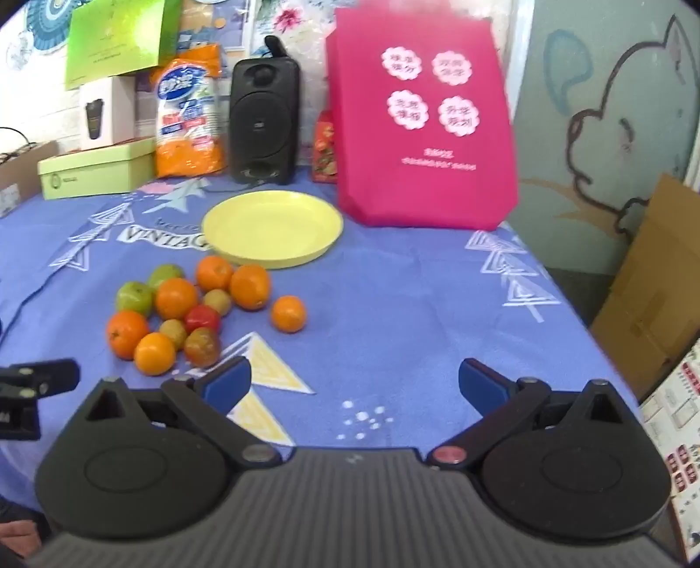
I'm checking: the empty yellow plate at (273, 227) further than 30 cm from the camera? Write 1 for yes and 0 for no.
1
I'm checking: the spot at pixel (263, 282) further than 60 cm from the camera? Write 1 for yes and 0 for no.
0
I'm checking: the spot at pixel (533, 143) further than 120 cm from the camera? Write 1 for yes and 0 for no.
0
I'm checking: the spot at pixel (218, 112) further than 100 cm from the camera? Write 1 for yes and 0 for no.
0
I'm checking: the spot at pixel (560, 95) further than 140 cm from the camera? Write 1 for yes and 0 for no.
0
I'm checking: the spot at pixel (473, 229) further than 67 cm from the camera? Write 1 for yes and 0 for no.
0
